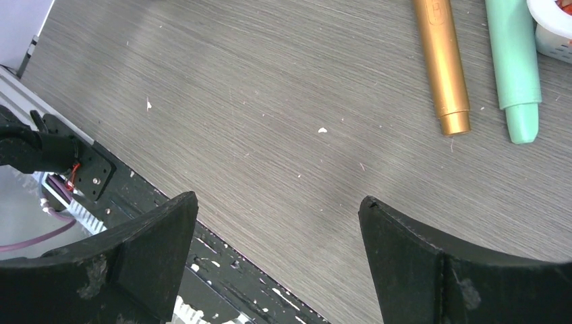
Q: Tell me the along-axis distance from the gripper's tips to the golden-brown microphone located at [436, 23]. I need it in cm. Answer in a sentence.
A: Along where the gripper points, the separation between its tips and the golden-brown microphone located at [436, 23] is 21.7 centimeters.
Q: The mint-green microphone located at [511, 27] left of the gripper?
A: No.
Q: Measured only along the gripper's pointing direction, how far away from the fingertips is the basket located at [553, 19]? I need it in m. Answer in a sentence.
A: The forward distance from the fingertips along the gripper's axis to the basket located at [553, 19] is 0.126 meters.
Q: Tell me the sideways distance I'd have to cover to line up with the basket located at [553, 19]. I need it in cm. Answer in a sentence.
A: Relative to the jaws, the side-to-side position of the basket located at [553, 19] is 19.3 centimeters to the right.
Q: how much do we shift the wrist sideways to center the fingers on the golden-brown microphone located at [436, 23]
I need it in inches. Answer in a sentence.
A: The lateral move that lines the hand up with the golden-brown microphone located at [436, 23] is 6.3 inches to the right.
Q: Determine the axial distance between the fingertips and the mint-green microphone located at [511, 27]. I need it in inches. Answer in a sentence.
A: Counting only the direction the gripper points, the mint-green microphone located at [511, 27] is ahead of the jaw tips by 7.5 inches.
